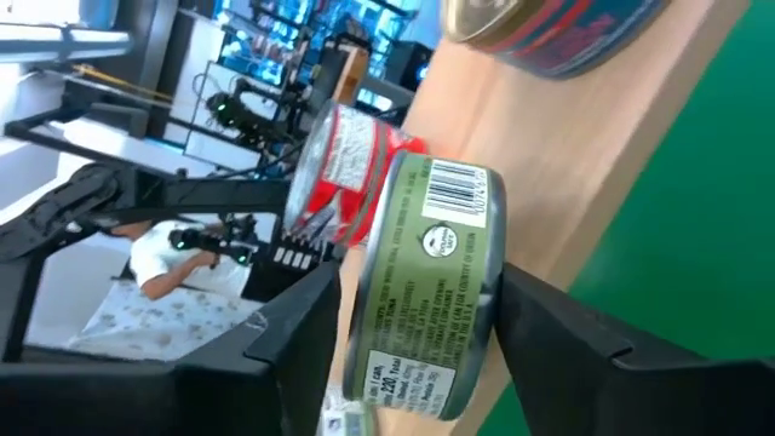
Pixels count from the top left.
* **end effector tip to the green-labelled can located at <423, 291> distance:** 0.5 in
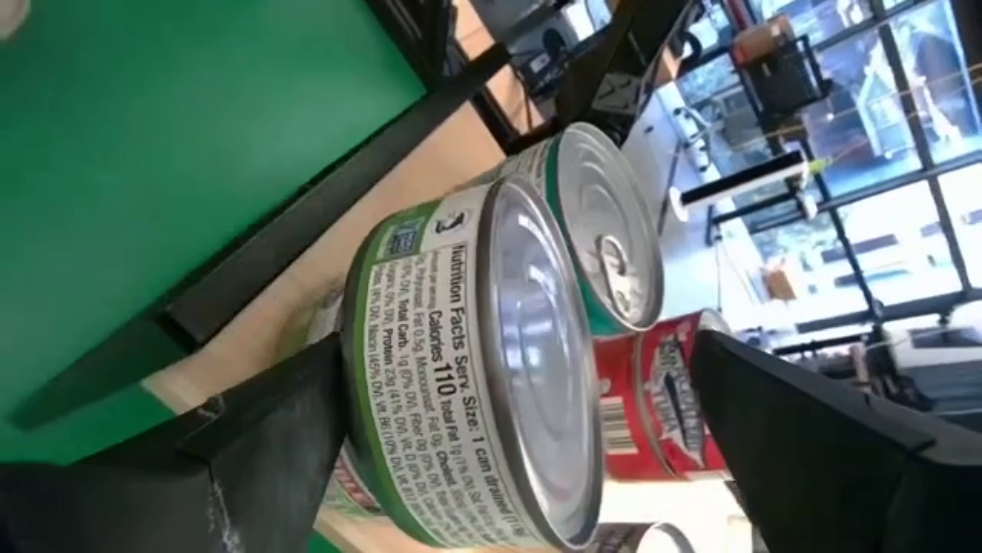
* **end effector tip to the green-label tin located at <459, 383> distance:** 1.0 in
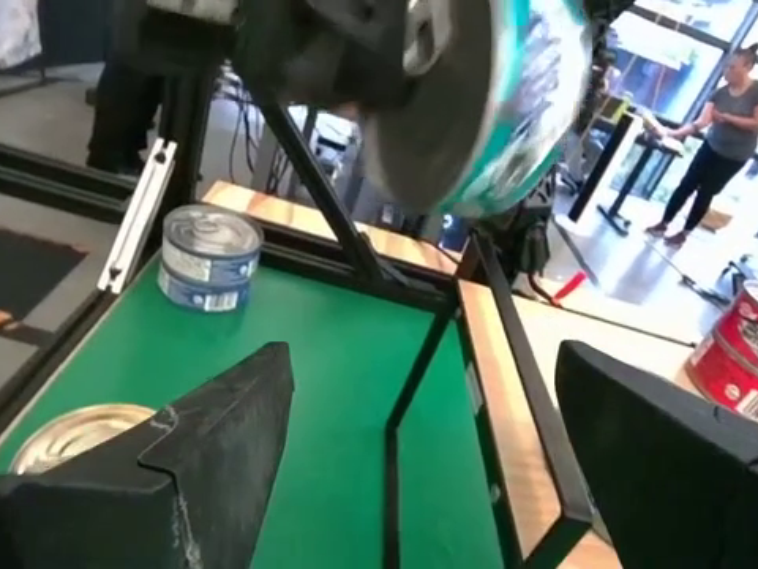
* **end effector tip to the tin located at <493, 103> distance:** 2.9 in
